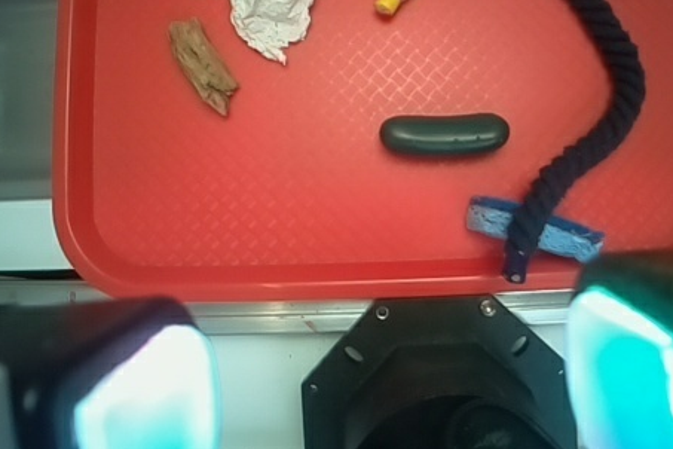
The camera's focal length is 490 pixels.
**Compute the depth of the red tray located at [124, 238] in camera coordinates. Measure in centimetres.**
Roughly 29.0 cm from the viewpoint.

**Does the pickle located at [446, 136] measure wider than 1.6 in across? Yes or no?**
No.

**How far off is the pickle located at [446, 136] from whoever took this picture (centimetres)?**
The pickle located at [446, 136] sits about 28.2 cm away.

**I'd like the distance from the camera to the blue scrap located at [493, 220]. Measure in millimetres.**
Somewhere near 278 mm.

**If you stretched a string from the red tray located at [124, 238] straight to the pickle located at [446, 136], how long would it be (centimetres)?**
I get 20.3 cm.

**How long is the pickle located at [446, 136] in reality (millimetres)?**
74 mm, roughly.

